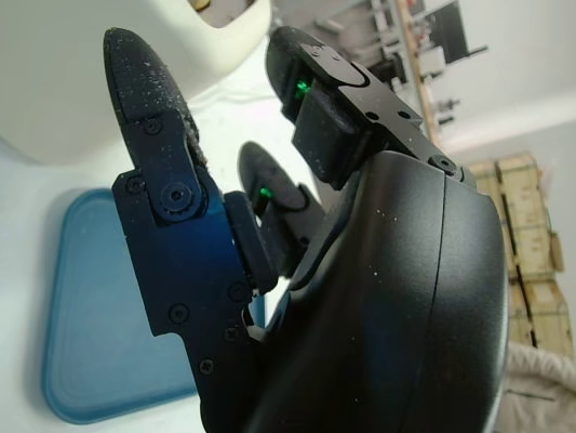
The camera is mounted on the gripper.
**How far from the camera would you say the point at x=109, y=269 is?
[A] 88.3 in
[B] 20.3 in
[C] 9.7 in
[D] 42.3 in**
C

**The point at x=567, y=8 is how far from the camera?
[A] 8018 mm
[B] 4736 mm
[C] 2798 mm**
C

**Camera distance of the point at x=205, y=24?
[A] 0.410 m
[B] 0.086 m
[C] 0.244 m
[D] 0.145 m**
D

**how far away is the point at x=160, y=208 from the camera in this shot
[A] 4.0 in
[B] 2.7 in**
B

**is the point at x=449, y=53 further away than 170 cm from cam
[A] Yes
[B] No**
A

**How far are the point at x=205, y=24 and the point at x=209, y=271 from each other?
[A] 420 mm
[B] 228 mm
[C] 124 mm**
C

